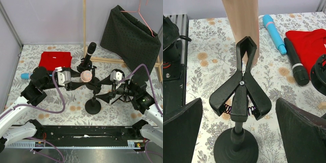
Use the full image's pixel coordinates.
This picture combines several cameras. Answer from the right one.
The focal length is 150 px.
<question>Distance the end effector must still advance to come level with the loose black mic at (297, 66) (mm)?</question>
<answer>272 millimeters</answer>
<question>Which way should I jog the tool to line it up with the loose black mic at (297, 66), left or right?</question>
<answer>right</answer>
